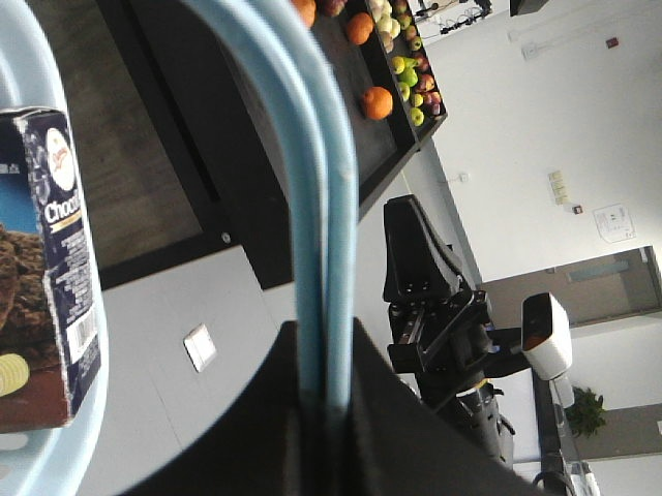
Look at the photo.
deeper of the point at (89, 414) and the point at (555, 355):
The point at (555, 355)
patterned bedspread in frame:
Nope
depth reading for the point at (138, 394):
142.3 cm
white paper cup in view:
Nope
the handle at (322, 207) z distance from camera:
8.3 cm
cookies position in the image:
(52, 280)
